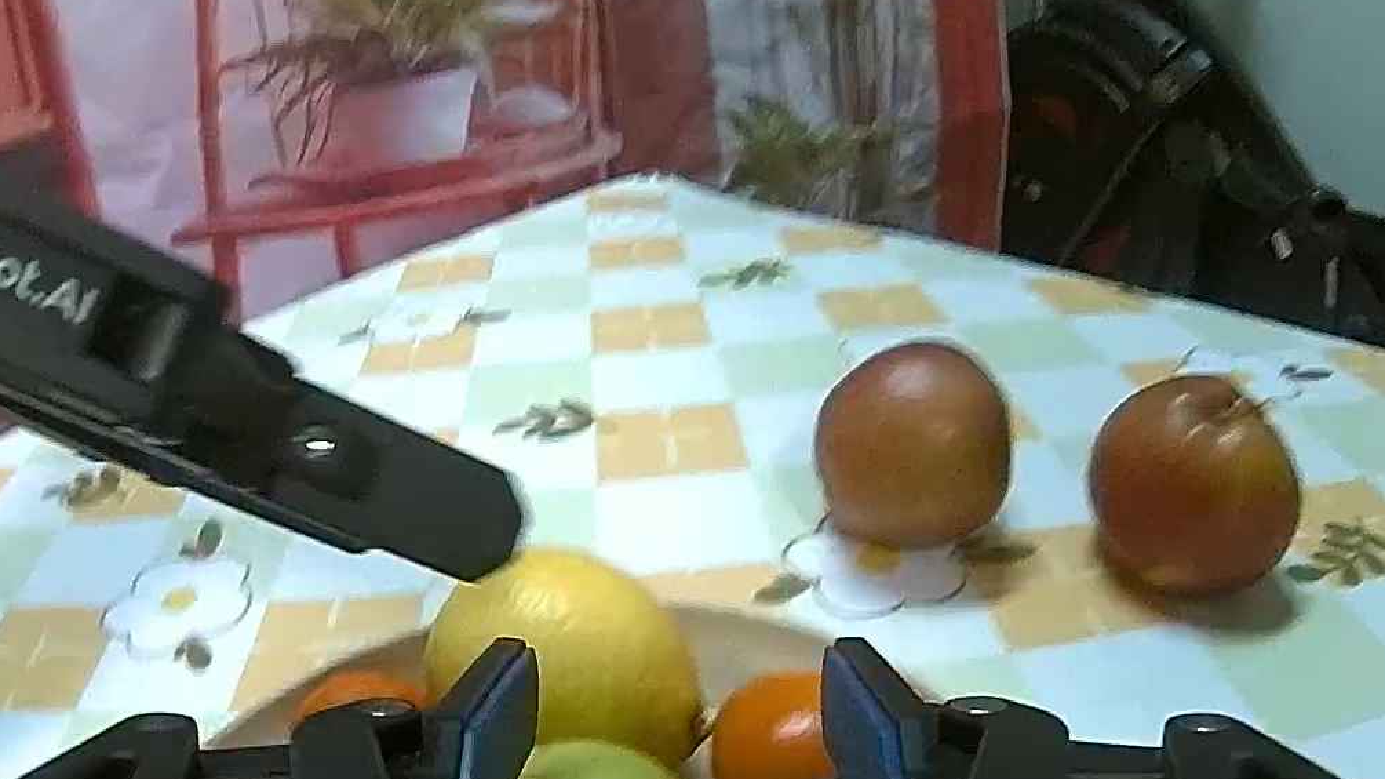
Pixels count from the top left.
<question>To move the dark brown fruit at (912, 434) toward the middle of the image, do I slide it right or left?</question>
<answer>Left.</answer>
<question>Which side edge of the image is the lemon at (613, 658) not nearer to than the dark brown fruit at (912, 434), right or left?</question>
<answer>Right.</answer>
